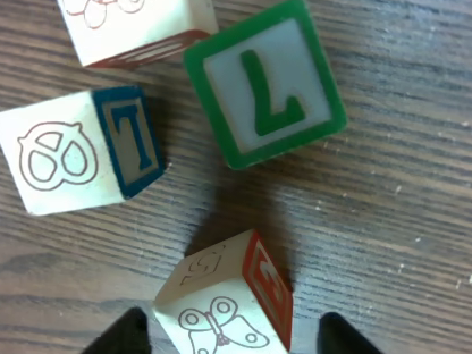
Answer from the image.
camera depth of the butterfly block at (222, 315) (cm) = 10
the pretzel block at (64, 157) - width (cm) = 4
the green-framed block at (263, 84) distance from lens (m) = 0.08
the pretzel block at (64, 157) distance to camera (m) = 0.09
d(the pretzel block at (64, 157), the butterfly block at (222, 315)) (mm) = 59
